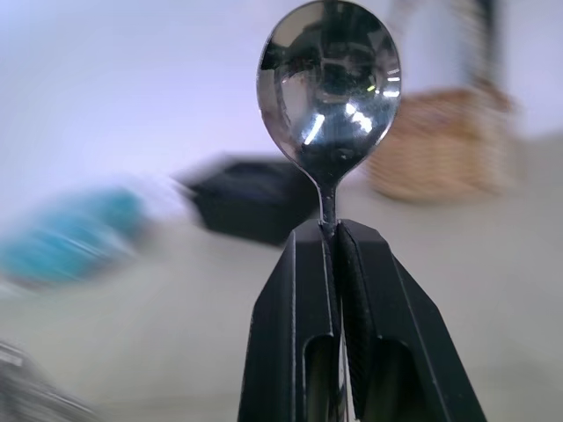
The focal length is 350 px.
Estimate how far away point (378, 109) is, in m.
0.108
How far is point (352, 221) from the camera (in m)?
0.093
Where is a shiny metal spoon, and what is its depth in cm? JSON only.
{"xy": [329, 70], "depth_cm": 10.6}
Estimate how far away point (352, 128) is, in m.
0.108
